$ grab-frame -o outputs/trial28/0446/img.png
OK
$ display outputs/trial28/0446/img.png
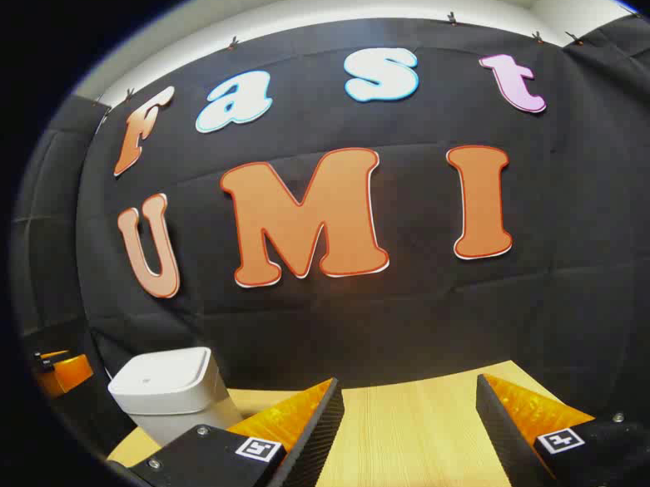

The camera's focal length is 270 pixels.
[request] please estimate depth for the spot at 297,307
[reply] approximately 0.642 metres
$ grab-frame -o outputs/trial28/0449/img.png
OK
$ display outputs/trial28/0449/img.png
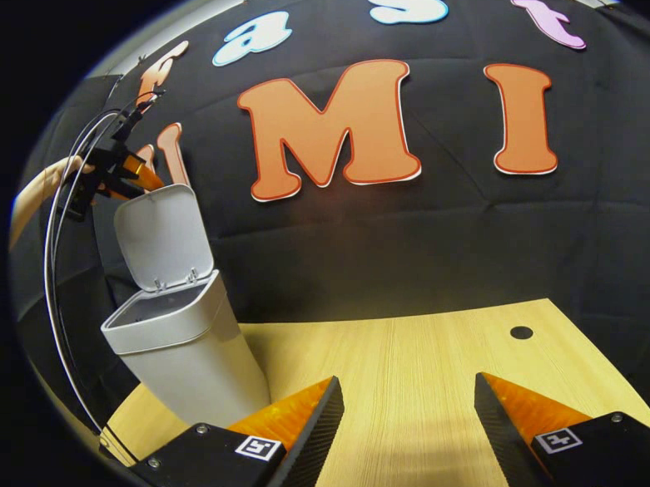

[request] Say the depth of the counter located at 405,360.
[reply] approximately 0.464 metres
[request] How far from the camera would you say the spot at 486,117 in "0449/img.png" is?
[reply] approximately 0.361 metres
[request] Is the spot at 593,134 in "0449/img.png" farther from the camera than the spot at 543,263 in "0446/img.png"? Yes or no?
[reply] no
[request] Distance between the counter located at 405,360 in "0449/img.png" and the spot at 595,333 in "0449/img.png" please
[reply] approximately 0.635 metres
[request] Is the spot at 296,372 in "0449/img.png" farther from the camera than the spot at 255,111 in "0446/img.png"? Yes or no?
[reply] no
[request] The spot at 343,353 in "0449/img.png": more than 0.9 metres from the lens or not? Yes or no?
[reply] no
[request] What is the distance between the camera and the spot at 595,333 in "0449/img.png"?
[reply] approximately 0.438 metres
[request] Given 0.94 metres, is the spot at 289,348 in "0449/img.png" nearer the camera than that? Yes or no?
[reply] yes
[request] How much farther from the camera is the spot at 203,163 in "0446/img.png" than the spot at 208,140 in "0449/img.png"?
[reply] 0.124 metres
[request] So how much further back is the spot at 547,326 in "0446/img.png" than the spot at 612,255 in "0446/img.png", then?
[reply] approximately 0.175 metres
